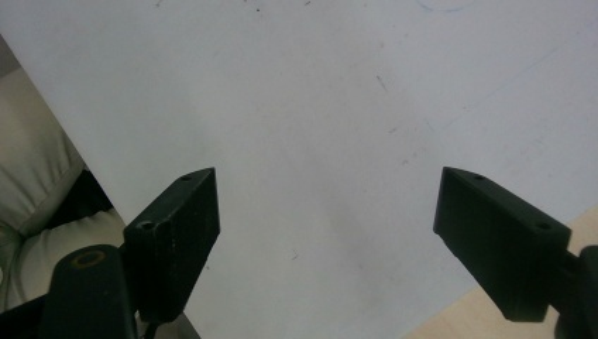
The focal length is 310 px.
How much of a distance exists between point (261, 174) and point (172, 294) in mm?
178

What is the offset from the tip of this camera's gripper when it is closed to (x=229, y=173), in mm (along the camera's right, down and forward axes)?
(-65, -3, 136)

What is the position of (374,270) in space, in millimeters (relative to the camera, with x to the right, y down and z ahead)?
(61, 82, 248)

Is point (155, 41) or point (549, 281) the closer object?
point (549, 281)

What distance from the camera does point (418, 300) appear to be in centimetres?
24.8

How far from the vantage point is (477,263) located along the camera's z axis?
85 mm

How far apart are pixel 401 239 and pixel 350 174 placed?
2.63 inches

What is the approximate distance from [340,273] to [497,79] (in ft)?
0.672

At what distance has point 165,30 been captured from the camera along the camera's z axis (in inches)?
9.86

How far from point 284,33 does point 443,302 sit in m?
0.256

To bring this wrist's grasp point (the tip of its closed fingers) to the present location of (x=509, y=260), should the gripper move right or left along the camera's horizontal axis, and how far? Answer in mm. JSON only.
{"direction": "right", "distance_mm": 42}

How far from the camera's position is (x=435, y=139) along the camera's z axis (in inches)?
9.85

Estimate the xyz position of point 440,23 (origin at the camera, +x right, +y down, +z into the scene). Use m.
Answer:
(0.118, -0.121, 0.252)

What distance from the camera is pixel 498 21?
0.253 m

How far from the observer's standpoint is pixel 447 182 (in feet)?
0.333

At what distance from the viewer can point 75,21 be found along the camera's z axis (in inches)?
9.85

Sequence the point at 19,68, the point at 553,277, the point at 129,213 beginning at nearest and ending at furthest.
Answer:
1. the point at 553,277
2. the point at 129,213
3. the point at 19,68

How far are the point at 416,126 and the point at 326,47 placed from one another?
0.322ft

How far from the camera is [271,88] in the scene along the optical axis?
25.0 centimetres

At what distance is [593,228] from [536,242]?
267mm

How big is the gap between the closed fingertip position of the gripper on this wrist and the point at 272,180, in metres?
0.139

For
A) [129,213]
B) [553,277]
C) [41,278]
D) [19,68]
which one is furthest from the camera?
[19,68]

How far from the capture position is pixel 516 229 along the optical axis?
0.233 ft

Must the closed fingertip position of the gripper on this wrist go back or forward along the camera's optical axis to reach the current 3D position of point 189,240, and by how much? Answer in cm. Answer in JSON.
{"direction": "back", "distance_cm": 3.2}

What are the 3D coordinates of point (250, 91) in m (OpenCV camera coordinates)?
(-0.039, -0.063, 0.250)

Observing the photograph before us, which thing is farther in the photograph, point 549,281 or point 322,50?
point 322,50
